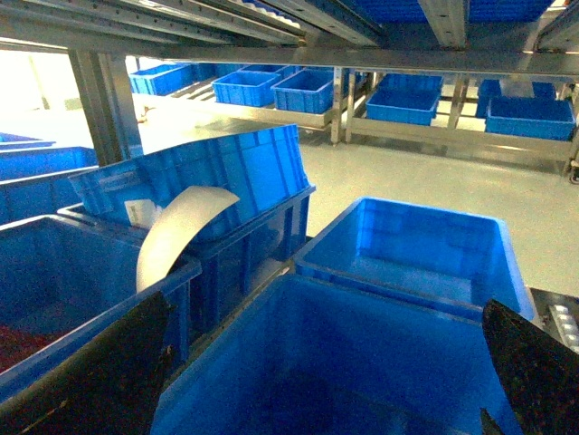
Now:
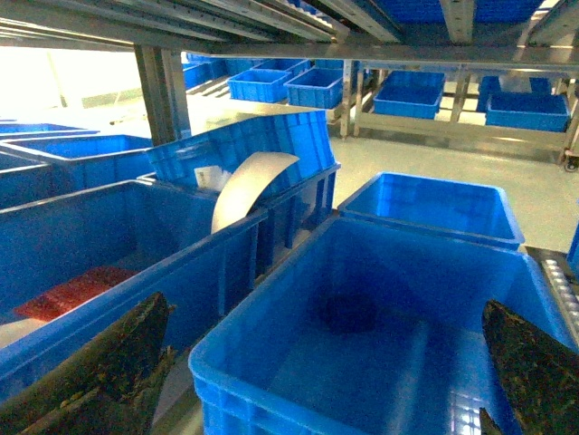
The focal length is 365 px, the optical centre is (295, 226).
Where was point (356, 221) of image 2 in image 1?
[314, 282]
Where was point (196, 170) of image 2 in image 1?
[127, 204]
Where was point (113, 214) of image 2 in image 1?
[17, 260]
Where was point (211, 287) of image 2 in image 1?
hidden
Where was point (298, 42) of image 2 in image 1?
[261, 45]
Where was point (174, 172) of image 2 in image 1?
[101, 205]
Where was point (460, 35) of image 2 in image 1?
[451, 38]
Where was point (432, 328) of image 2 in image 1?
[410, 424]
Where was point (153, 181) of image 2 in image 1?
[74, 217]
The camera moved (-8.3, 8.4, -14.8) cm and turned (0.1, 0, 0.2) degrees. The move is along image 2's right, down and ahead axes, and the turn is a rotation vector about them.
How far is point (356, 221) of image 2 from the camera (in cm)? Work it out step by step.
Same point in image 1: (314, 282)
Lens distortion: small
With the camera's turn undone = (314, 282) rotated by (-0.1, 0, -0.2) degrees = (314, 283)
Disparity in y = 283 - 221 = 62 px
Pixels from centre = 283 - 226 = 57 px
Depth = (focal length × move down - pixels from centre × move ahead) / disparity = (365 × 8.4 - 57 × (-14.8)) / 62 = (3066 - (-843.6)) / 62 = 3909.6 / 62 = 63.1 cm
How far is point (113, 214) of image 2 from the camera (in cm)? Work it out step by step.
Same point in image 1: (17, 260)
Lens distortion: small
With the camera's turn undone = (17, 260) rotated by (-0.1, 0, -0.2) degrees = (17, 262)
Disparity in x = 17 - 113 = -96 px
Pixels from centre = 17 - 295 = -278 px
Depth = (focal length × move right - pixels from centre × move ahead) / disparity = (365 × (-8.3) - (-278) × (-14.8)) / (-96) = (-3029.5 - 4114.4) / (-96) = -7143.9 / (-96) = 74.4 cm
